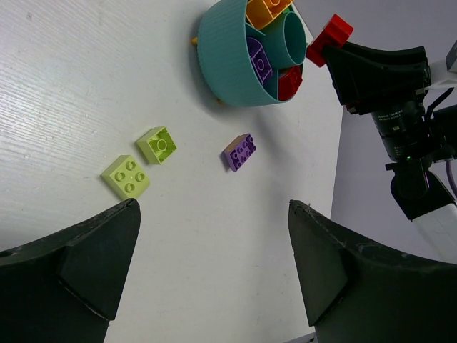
Determine whether the purple lego at (241, 148) is narrower than 2 cm.
no
Which one is closer to the lens, the round teal bowl at (226, 66) or the purple lego at (241, 148), in this image?
round teal bowl
